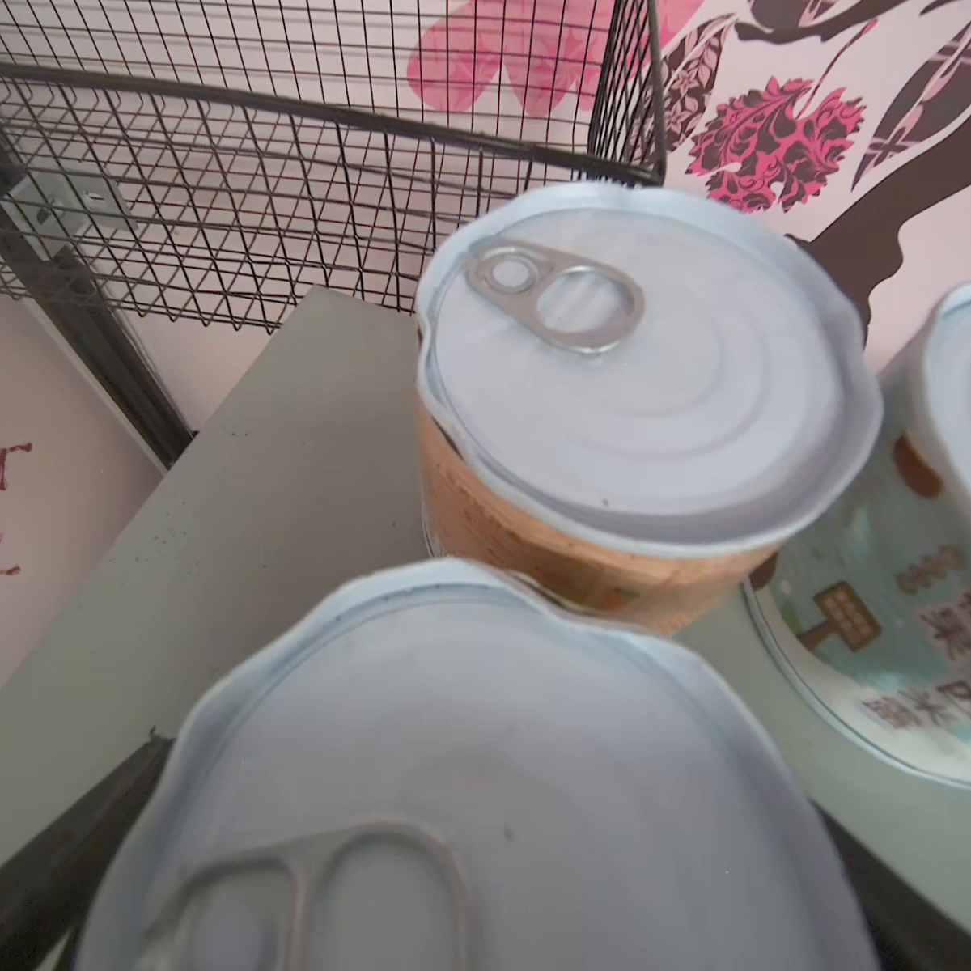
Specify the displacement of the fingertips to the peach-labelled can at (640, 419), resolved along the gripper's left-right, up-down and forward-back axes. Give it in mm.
32mm to the right / 56mm up / 16mm forward
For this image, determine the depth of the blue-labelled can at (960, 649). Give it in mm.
About 84mm
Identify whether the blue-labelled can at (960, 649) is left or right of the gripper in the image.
Right
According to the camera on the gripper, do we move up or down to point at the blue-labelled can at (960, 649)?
Up
